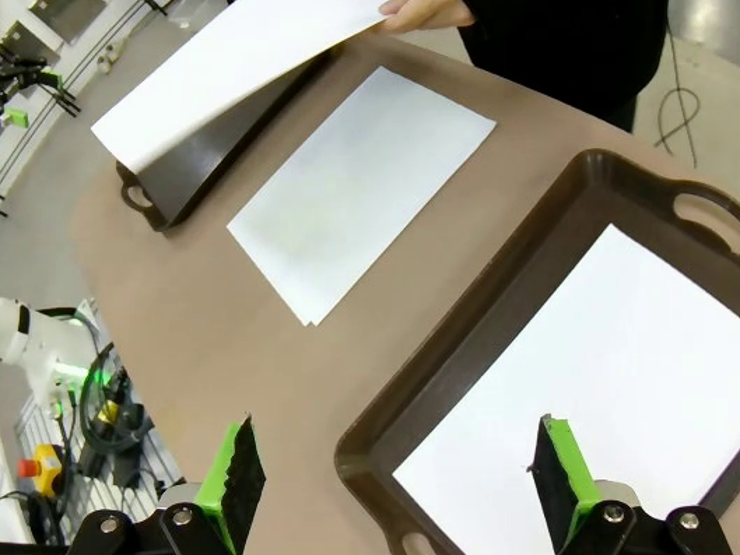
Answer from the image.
Question: Work out how far the surface at (x=72, y=88) is from the camera's viewpoint. A rough figure will do. Tell me briefly.
Answer: The surface at (x=72, y=88) sits about 3687 millimetres away.

Question: I'm checking: the surface at (x=209, y=368) further than 1000 millimetres from the camera?
Answer: No

Question: Please tell me the depth of the surface at (x=508, y=288) as seen from the camera. A rough figure will do. Tell me briefly.
Answer: I'd say 446 millimetres.

Question: Given the surface at (x=625, y=204) and the surface at (x=104, y=471), return the one closer to the camera. Tell me briefly.
Answer: Should be the surface at (x=625, y=204).

